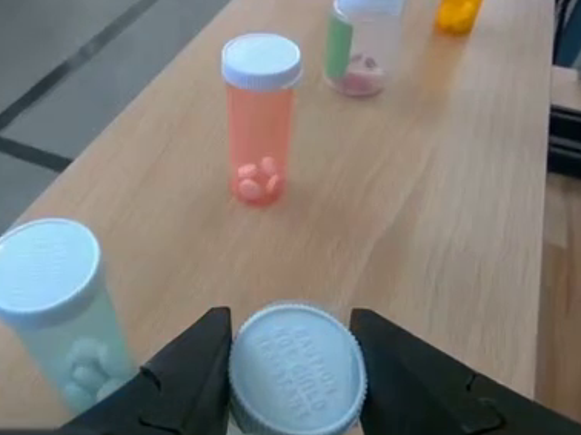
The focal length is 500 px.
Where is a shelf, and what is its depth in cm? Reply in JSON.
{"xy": [434, 166], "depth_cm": 21.1}
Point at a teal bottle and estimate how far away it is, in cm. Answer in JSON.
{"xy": [288, 389], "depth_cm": 9.1}
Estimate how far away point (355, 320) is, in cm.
10.3
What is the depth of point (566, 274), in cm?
35.3
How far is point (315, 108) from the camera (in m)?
0.236
